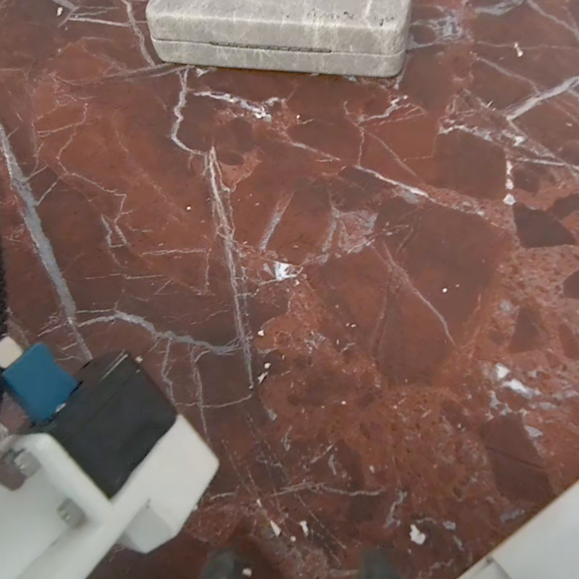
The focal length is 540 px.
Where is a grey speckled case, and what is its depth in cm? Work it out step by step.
Position in the image: (287, 13)
Endpoints: (146, 8), (408, 18)
Size in pixels = √((408 − 146)² + (18 − 8)²) = 262 px
Actual size ≈ 15.9 cm
Depth = focal length × actual size ÷ size in pixels = 540 × 15.9 ÷ 262 = 32.8 cm
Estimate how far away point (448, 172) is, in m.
0.29
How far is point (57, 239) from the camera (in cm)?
29.3
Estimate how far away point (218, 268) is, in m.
0.27
